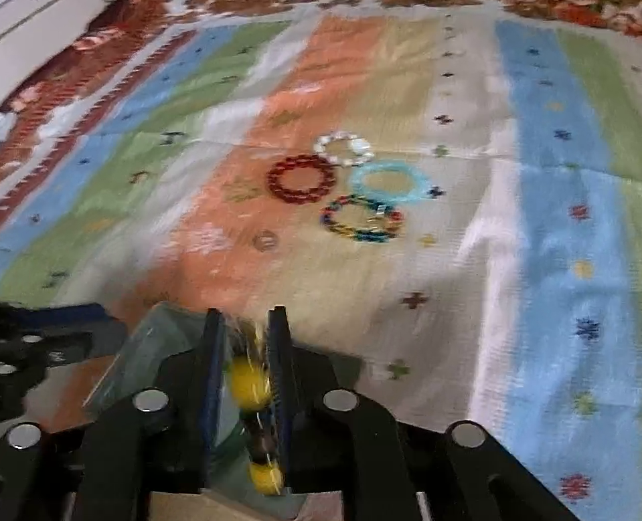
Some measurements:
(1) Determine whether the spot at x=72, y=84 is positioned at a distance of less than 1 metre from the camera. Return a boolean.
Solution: True
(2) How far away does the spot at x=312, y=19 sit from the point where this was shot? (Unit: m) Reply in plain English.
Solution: The camera sees the spot at x=312, y=19 at a depth of 0.68 metres.
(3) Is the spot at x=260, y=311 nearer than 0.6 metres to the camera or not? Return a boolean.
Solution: True
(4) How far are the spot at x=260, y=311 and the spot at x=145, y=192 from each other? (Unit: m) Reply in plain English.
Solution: The distance of the spot at x=260, y=311 from the spot at x=145, y=192 is about 0.22 metres.
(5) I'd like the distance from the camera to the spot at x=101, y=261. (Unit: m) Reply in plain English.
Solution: The camera depth at the spot at x=101, y=261 is 0.36 metres.
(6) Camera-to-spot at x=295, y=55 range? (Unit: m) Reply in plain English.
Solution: The distance between the camera and the spot at x=295, y=55 comes out to 0.59 metres.
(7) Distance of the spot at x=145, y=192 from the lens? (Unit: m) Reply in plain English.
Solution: From the lens, the spot at x=145, y=192 is about 0.43 metres away.
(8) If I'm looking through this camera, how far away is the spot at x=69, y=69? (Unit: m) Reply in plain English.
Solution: The image puts the spot at x=69, y=69 at a depth of 0.76 metres.
